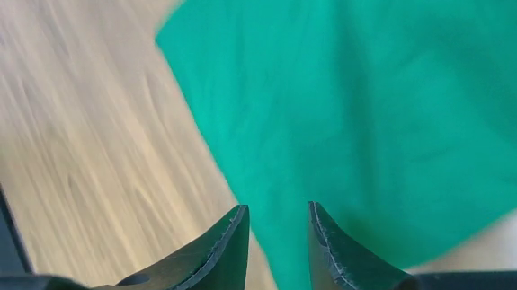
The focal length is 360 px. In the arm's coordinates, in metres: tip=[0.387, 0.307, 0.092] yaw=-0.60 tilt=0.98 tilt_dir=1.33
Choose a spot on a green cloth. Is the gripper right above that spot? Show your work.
Green cloth: at (387, 99)
Going straight down, the gripper lands at: (331, 198)
Error right in the picture: about 0.033 m
Error up in the picture: about 0.054 m
Picture right, in the arm's axes = (cos(yaw), sin(yaw)) = (cos(-0.60), sin(-0.60)) = (0.825, -0.565)
Picture up, in the arm's axes = (-sin(yaw), cos(yaw)) = (0.565, 0.825)
Move = error right * picture right + error up * picture up = 0.033 * (0.825, -0.565) + 0.054 * (0.565, 0.825) = (0.058, 0.026) m
New position = tip + move = (0.387, 0.307) + (0.058, 0.026) = (0.445, 0.333) m
Length of the move = sqrt(0.058^2 + 0.026^2) = 0.064 m
Lined up (within 0.02 m)? 0.064 >= 0.02, so no
